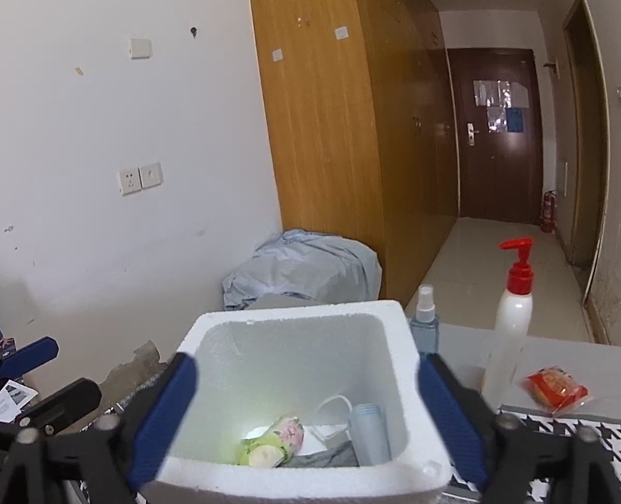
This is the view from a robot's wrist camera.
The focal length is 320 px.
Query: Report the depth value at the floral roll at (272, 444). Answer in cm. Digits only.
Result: 24.8
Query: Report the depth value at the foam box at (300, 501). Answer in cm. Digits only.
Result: 10.8
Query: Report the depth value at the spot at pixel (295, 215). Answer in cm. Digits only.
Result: 168.2
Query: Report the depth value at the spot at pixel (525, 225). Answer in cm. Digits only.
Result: 302.4
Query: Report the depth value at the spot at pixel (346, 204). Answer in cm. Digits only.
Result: 148.7
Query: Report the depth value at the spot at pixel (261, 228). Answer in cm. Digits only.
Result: 161.4
